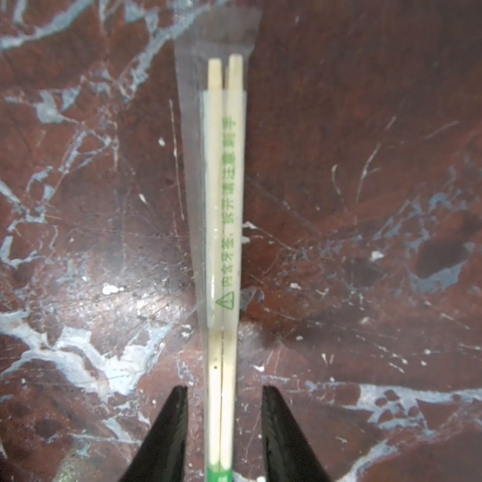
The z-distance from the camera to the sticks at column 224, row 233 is 8.9 cm.
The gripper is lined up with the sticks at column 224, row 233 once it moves 0.0 cm to the left and 5.0 cm up.
